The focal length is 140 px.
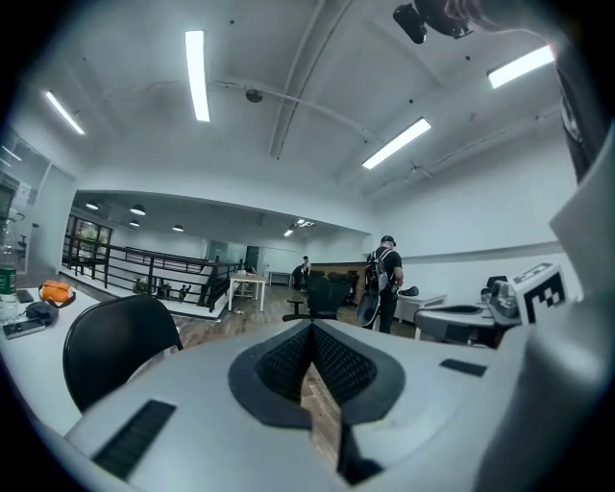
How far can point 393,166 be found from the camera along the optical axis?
2588 mm

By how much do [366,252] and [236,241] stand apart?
14.327 ft

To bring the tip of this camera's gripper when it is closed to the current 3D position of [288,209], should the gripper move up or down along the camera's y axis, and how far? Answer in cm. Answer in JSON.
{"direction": "up", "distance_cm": 86.8}

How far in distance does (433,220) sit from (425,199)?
526mm

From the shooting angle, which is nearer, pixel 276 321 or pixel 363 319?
pixel 363 319

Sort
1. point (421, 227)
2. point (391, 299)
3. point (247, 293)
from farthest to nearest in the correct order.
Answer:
point (247, 293), point (421, 227), point (391, 299)

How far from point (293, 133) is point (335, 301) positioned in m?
2.955

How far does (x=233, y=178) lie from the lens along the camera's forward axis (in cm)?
259.0

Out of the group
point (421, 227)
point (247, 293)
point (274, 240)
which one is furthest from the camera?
point (274, 240)

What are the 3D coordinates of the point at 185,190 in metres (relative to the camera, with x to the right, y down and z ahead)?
(-2.387, -1.121, 2.229)

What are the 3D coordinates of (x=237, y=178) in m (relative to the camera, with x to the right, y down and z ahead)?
(-1.434, -1.422, 2.618)

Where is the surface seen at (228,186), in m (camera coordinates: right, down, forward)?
(-1.589, -1.215, 2.543)

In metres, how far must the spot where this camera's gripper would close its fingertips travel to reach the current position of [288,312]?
3.547

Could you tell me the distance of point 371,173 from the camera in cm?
298.4

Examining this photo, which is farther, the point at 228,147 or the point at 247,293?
the point at 247,293

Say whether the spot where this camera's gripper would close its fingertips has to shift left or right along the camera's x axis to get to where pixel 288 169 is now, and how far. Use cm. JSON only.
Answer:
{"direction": "left", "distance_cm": 44.9}

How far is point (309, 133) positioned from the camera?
2.276 m

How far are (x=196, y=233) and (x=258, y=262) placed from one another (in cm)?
261.5

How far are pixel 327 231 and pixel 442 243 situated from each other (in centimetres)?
407.3

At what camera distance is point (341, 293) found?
176.2 cm

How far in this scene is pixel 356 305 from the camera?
411.4cm

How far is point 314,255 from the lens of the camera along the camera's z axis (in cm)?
592.8

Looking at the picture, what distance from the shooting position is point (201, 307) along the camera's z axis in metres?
2.374

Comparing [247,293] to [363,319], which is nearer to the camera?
[363,319]

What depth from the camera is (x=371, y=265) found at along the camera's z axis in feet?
6.203

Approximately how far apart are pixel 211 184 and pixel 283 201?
1503mm

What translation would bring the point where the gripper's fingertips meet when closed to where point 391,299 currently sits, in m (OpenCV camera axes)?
(1.131, 0.651, 1.664)
